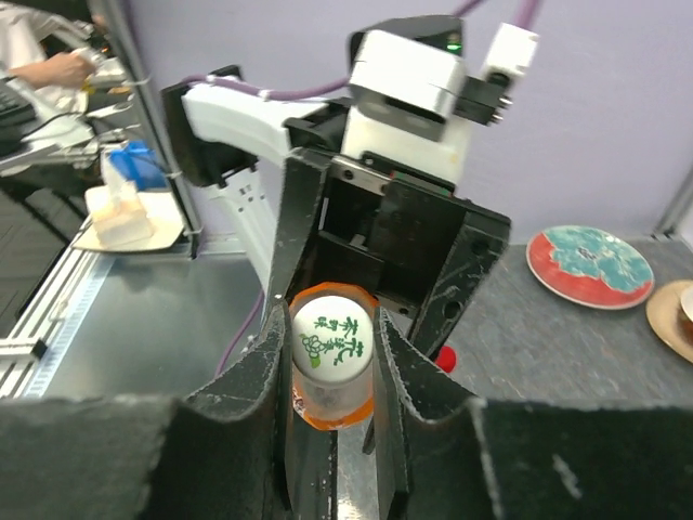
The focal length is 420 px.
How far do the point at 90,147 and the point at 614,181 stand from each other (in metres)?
1.282

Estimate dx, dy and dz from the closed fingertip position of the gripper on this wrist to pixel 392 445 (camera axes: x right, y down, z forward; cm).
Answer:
(1.1, 1.4, -6.9)

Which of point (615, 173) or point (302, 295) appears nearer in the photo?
point (302, 295)

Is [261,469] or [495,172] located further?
[495,172]

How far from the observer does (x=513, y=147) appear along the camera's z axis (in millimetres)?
790

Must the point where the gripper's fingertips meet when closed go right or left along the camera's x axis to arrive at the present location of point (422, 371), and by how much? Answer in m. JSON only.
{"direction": "right", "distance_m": 0.019}

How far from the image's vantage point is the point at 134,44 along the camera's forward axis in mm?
643

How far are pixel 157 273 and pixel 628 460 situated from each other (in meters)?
0.919

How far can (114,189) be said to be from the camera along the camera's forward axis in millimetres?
853

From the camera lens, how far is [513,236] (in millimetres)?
903

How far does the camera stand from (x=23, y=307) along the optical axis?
6.130ft

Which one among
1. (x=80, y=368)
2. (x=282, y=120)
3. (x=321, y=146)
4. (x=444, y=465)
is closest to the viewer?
(x=444, y=465)

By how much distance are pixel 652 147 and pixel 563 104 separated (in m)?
0.217

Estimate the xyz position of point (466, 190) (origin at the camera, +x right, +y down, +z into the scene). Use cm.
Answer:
(24.6, -14.3, 85.6)

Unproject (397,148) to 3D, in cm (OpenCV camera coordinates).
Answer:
(2.6, -5.4, 20.3)

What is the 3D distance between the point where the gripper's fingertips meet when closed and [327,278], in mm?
100

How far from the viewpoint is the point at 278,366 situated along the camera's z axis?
0.096 m

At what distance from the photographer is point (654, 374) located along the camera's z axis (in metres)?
0.648

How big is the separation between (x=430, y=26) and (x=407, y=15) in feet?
1.549

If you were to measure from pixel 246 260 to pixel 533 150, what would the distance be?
0.602 meters

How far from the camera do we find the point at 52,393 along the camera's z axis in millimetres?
673

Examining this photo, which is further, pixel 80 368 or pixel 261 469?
pixel 80 368

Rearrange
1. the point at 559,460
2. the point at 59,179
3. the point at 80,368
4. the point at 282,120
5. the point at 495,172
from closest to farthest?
the point at 559,460
the point at 282,120
the point at 80,368
the point at 495,172
the point at 59,179

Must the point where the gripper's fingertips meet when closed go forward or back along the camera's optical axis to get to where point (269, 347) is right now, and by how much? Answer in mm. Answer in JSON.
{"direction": "back", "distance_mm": 41}

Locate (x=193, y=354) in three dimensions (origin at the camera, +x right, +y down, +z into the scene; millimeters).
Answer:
(-256, 159, 714)

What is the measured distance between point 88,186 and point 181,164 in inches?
40.80

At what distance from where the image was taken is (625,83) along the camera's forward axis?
0.707 meters
